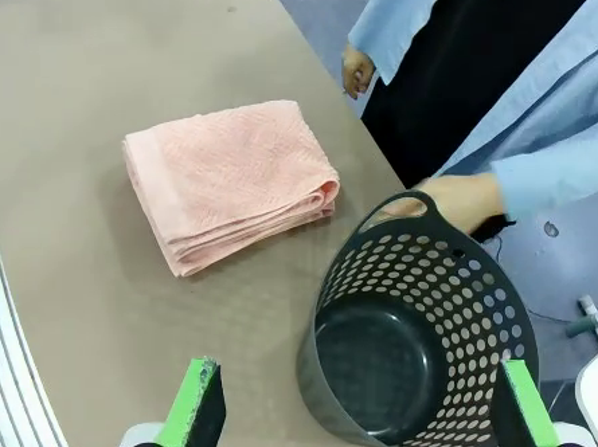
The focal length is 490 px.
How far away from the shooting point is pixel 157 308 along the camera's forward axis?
0.59m

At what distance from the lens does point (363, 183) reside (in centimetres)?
74.0

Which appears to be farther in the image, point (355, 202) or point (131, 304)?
point (355, 202)

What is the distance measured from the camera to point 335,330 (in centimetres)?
62.2

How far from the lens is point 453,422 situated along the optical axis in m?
0.51

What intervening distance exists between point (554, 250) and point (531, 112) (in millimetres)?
1570

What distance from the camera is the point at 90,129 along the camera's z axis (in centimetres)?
67.8

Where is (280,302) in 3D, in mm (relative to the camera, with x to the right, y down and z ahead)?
(-25, 103, 626)

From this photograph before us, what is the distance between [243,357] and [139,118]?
1.273ft

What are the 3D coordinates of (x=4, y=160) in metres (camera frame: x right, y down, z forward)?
(-0.438, -0.094, 0.626)

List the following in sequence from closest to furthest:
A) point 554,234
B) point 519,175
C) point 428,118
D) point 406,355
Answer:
1. point 519,175
2. point 406,355
3. point 428,118
4. point 554,234

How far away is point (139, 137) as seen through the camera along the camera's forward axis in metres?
0.61

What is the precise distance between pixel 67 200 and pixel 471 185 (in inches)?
21.18

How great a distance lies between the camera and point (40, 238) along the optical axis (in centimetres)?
59.1

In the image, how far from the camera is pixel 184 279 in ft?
2.01

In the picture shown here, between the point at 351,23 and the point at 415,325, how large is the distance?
6.449 feet

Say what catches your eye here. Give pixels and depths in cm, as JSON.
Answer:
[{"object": "dark grey basket", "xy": [414, 330], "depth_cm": 62.7}]

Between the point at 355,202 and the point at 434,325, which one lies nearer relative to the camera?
the point at 434,325
